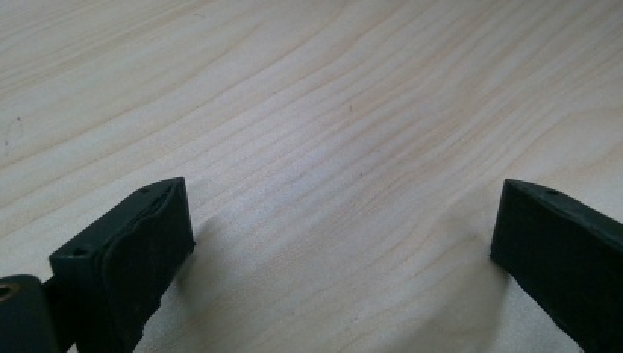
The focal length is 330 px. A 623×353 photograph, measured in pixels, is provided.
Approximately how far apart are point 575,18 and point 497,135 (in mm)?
79

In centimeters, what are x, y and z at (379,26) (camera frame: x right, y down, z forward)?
(2.9, -6.4, 14.1)

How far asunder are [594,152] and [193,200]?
13.7 cm

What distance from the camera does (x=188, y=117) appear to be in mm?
120

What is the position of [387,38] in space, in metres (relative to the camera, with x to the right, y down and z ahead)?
(0.032, -0.058, 0.138)

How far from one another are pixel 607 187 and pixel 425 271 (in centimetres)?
6.9

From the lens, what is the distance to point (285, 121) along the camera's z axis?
0.12 meters

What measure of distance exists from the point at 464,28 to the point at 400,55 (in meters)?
0.03

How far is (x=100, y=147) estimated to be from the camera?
0.11 metres

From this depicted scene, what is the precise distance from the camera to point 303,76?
12.8 centimetres

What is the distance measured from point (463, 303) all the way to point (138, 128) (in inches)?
4.72

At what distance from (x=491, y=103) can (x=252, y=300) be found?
108 millimetres

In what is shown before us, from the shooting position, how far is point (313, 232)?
0.10 m

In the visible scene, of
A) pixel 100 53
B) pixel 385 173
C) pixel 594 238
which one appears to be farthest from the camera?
pixel 100 53

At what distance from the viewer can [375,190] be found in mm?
106

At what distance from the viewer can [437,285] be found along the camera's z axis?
9.2 centimetres

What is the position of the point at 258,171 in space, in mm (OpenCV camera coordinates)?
(-18, -1, 109)

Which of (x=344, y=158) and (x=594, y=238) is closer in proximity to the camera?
(x=594, y=238)

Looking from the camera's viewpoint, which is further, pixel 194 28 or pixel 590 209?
pixel 194 28

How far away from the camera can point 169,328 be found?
8.8 centimetres

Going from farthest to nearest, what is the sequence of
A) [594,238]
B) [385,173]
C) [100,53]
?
[100,53], [385,173], [594,238]

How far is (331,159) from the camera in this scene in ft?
0.36
